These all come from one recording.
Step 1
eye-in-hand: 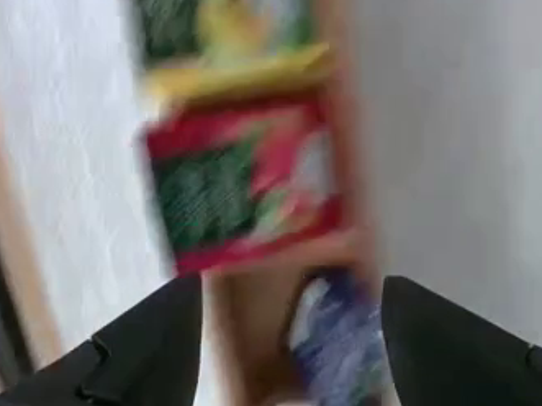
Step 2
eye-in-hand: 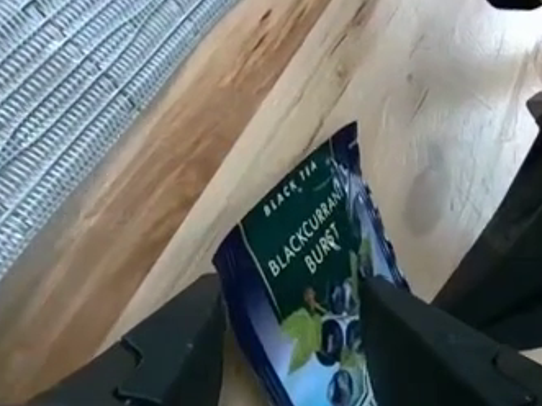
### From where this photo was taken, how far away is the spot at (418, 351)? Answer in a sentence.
Along the camera's viewing axis, the spot at (418, 351) is 7.9 centimetres out.

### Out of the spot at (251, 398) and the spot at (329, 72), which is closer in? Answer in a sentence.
Between the spot at (251, 398) and the spot at (329, 72), the one closer to the camera is the spot at (251, 398).

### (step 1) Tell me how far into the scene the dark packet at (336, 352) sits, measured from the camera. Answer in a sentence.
The z-distance from the camera to the dark packet at (336, 352) is 23.6 centimetres.

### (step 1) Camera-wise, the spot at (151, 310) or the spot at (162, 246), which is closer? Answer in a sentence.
Looking at the spot at (151, 310) and the spot at (162, 246), what sits nearer the lens is the spot at (151, 310).

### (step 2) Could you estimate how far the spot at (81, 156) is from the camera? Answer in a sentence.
The range from the camera to the spot at (81, 156) is 9.4 centimetres.

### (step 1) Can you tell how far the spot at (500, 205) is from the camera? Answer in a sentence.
The estimated depth of the spot at (500, 205) from the camera is 25.8 centimetres.

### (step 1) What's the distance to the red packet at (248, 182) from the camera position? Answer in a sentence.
The image puts the red packet at (248, 182) at a depth of 23.4 centimetres.

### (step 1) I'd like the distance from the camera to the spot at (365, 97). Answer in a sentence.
The image puts the spot at (365, 97) at a depth of 25.9 centimetres.

